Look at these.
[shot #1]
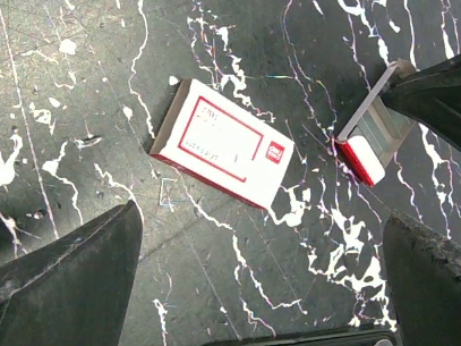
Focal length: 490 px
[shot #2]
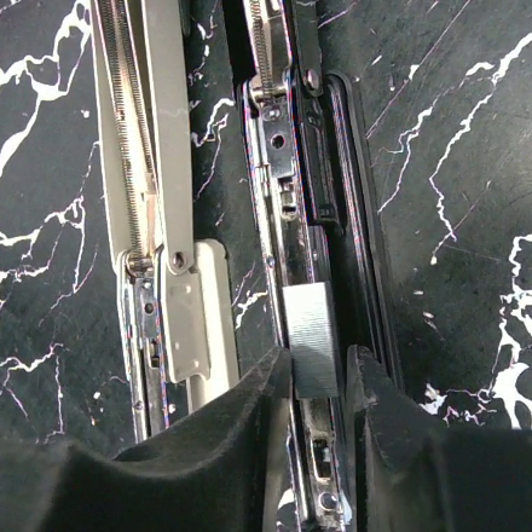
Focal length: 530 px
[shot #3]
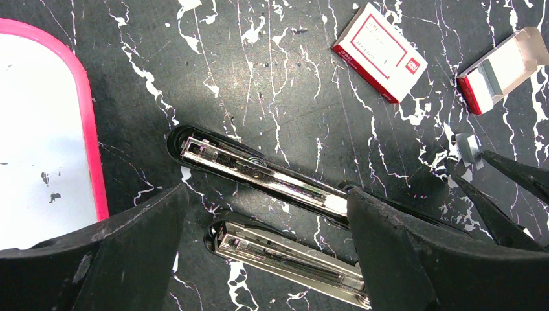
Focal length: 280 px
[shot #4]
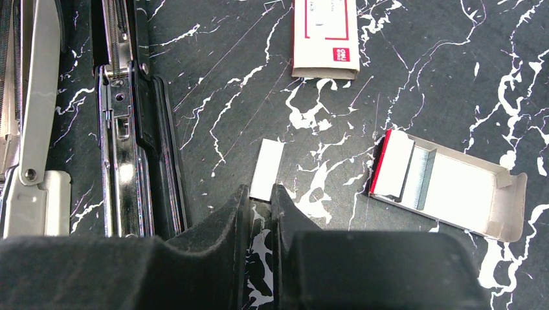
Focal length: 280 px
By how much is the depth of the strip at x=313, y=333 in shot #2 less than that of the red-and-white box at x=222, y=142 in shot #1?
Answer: 3.3 inches
